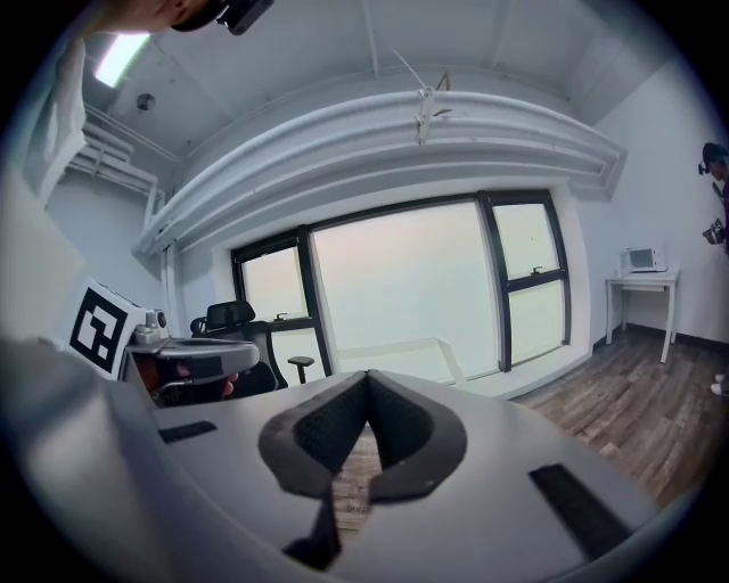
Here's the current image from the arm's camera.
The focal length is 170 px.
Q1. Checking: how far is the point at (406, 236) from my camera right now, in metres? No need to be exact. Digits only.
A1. 1.50

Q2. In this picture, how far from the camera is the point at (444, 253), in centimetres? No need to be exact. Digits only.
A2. 145

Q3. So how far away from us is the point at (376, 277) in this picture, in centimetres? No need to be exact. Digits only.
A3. 154

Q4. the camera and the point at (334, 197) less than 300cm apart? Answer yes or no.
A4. yes

